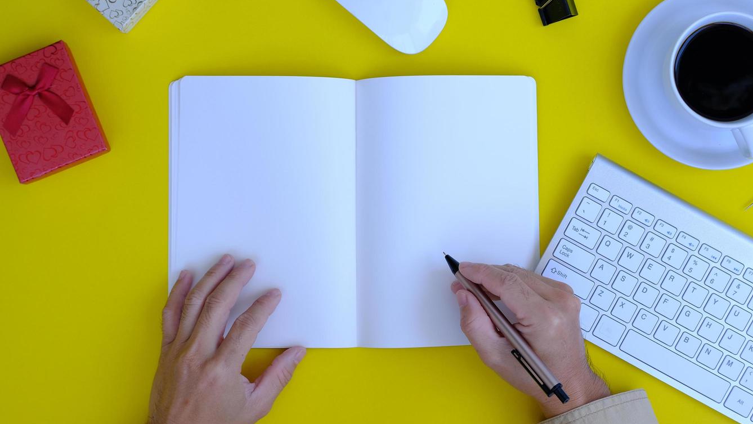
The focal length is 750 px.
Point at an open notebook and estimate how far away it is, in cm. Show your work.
Pixel: (354, 195)
Edge pixels: (171, 195), (537, 198)
Apparent span = sqrt((537 - 171)**2 + (198 - 195)**2) = 366 px
Real span ~ 29.2 cm
Depth = focal length * real span / apparent span = 750 * 29.2 / 366 = 59.8 cm
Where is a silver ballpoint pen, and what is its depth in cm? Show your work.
Pixel: (512, 337)
Edge pixels: (442, 252), (564, 401)
Apparent span = sqrt((564 - 442)**2 + (401 - 252)**2) = 193 px
Real span ~ 14.2 cm
Depth = focal length * real span / apparent span = 750 * 14.2 / 193 = 55.2 cm
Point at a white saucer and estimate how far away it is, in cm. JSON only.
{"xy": [663, 110], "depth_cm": 58.7}
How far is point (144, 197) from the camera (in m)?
0.609
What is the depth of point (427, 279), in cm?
59.2
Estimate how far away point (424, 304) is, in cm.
59.3
